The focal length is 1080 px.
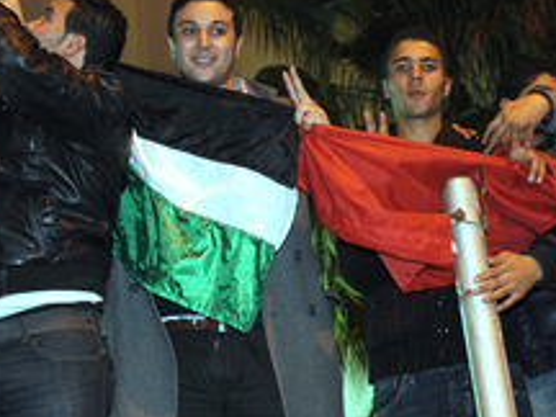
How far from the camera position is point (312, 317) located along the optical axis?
3.72 m

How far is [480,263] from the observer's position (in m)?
3.42

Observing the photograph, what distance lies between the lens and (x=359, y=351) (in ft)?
29.9

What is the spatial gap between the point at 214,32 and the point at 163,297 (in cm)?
107

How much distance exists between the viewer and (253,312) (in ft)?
11.7

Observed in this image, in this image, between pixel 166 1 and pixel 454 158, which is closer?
pixel 454 158

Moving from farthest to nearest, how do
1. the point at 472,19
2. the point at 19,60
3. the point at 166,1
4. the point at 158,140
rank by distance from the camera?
the point at 166,1, the point at 472,19, the point at 158,140, the point at 19,60

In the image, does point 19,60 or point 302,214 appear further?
point 302,214

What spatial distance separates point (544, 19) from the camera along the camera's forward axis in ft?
32.6

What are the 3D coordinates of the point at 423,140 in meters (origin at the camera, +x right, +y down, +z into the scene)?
(0.57, -0.27, 4.29)

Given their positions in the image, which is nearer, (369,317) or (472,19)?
(369,317)

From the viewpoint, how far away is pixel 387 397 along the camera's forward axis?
12.4 feet

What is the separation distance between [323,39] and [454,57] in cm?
153

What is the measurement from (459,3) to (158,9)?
608cm

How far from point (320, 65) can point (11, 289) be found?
24.8 ft

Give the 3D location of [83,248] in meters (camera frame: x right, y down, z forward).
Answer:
(-0.60, 0.12, 3.26)

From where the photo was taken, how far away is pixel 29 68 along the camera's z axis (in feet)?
10.5

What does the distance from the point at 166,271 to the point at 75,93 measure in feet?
2.22

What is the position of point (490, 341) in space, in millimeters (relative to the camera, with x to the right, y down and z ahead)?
(634, 399, 3288)

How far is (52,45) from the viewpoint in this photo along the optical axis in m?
3.72

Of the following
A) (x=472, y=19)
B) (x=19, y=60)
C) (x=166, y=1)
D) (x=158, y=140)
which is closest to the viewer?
(x=19, y=60)

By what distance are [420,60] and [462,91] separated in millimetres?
5488

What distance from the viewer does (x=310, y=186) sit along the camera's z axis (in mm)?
3979
